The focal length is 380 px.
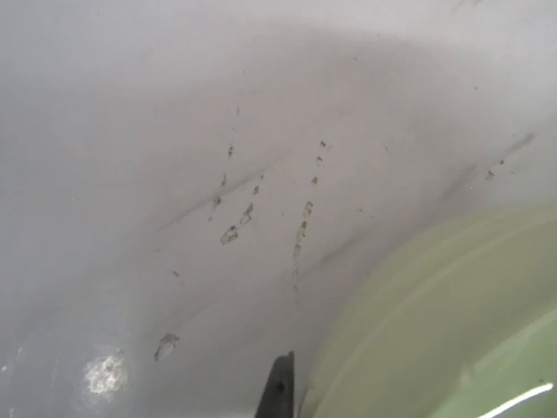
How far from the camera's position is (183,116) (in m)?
0.113

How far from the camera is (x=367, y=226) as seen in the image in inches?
4.94

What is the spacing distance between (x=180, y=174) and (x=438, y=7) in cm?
9.9

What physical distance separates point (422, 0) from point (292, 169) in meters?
0.069

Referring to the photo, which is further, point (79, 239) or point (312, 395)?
point (79, 239)

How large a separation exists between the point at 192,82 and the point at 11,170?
5.3 centimetres

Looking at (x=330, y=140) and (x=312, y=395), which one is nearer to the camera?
(x=312, y=395)

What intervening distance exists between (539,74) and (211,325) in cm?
13.9

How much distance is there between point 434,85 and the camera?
0.401ft

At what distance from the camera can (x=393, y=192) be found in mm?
125

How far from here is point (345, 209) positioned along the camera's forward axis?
0.405 feet

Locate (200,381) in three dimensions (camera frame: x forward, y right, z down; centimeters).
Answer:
(12.4, -2.3, 4.8)

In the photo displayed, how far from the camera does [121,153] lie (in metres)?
0.112

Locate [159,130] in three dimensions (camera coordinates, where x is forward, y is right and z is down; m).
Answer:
(0.112, -0.034, -0.022)

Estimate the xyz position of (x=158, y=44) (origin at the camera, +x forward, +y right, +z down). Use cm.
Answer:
(10.9, -3.4, -4.5)

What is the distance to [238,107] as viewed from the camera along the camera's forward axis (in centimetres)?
11.5

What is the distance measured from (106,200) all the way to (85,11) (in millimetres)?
49

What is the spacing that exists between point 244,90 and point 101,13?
4.4 centimetres

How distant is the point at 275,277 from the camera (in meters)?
0.123

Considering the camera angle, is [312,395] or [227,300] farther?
[227,300]

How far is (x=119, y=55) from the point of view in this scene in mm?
108
